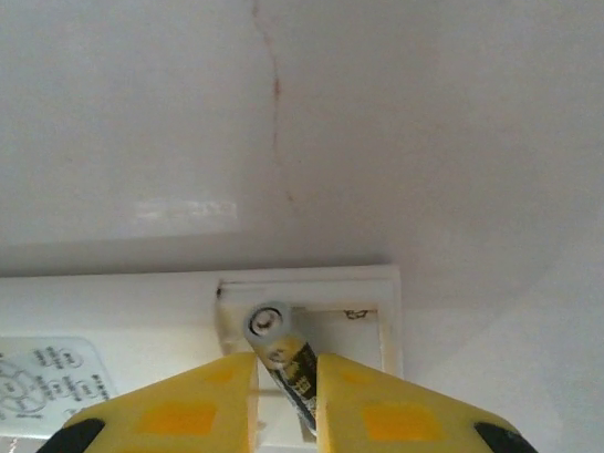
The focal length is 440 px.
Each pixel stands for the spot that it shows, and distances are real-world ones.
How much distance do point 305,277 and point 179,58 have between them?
0.171 feet

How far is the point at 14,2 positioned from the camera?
79 mm

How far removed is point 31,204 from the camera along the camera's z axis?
0.102 metres

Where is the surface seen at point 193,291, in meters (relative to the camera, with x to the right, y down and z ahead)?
(-0.025, 0.015, 0.098)

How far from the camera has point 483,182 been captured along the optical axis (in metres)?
0.086

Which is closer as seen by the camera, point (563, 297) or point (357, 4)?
point (357, 4)

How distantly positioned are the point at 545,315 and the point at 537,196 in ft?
0.101

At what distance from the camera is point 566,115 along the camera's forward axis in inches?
3.09

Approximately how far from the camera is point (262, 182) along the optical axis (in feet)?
0.302

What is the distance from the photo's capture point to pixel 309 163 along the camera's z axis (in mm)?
89

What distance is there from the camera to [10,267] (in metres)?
0.114

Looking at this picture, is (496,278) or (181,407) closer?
(181,407)

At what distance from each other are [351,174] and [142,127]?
4.5 cm

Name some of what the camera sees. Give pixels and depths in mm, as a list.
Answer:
- battery [285,354]: 90 mm

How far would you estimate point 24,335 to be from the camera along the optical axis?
0.343 ft

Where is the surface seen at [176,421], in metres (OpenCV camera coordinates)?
(-0.020, 0.031, 0.069)

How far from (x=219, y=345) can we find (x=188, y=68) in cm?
5.8
